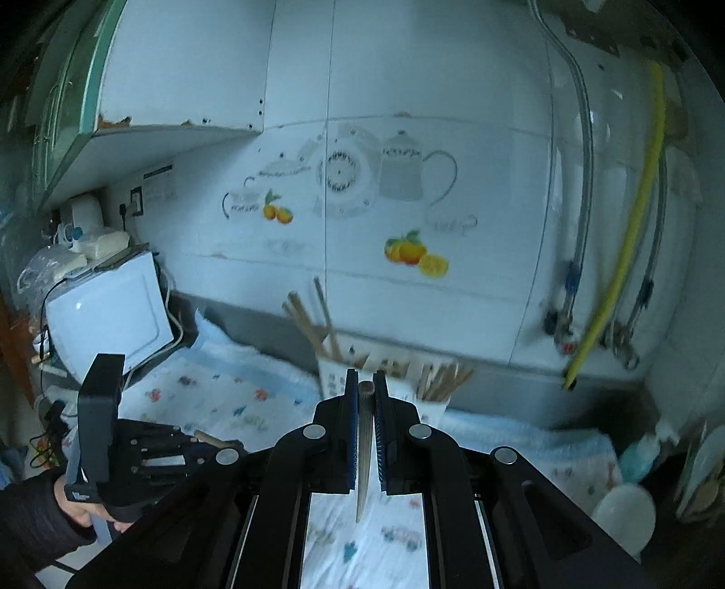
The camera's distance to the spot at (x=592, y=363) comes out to 35.4 centimeters.
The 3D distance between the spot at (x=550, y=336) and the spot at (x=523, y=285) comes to 10.3 centimeters.
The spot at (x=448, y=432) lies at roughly 42.1 centimeters from the camera.
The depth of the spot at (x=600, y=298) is 31.2 centimeters.
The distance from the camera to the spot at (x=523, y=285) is 36.0 centimeters.
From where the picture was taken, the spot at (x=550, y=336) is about 37.2 centimeters away.
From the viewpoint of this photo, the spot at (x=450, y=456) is 6.7 centimeters away.
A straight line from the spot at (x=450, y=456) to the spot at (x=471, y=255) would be 35.2 centimeters long.
